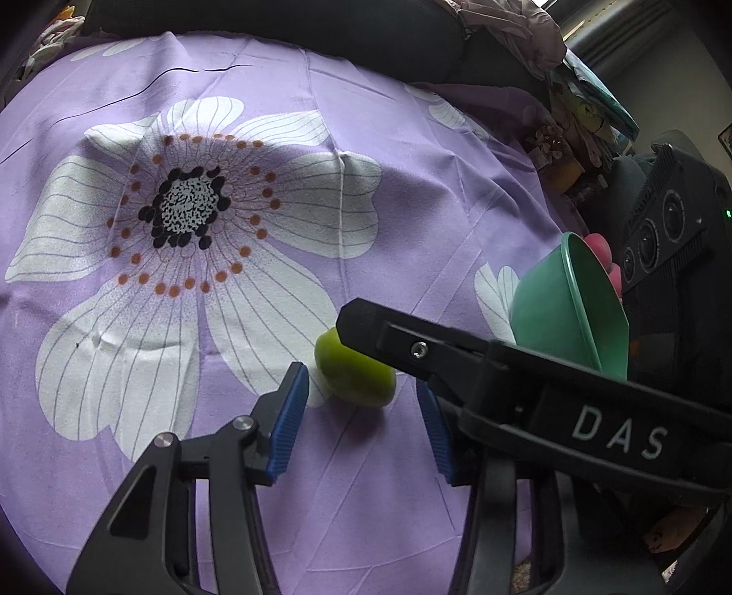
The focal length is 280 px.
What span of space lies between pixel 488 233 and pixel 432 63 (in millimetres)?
397

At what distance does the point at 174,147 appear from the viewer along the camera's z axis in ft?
0.371

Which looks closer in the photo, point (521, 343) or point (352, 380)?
point (352, 380)

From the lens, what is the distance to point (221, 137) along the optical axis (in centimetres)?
12.8

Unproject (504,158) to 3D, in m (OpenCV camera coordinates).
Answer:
(0.226, -0.233, 0.382)

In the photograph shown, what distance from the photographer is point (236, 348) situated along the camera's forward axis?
12.1cm

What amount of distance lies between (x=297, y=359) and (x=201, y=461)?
0.245ft

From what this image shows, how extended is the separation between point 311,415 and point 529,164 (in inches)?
20.45

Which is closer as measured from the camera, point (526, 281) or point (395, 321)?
point (395, 321)

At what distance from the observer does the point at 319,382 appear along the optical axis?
0.132 m

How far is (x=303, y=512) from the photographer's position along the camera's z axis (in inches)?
3.75

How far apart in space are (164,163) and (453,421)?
0.603 ft

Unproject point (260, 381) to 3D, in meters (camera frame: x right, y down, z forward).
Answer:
(-0.050, 0.038, 0.120)

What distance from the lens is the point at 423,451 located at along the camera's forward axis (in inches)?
5.29

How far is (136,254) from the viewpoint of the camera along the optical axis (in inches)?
4.25

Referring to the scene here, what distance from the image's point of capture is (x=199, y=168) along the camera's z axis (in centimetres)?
12.4

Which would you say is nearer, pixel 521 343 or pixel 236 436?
pixel 236 436

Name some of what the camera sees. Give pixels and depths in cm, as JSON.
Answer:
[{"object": "flowered tablecloth", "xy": [411, 192], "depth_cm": 19.0}]
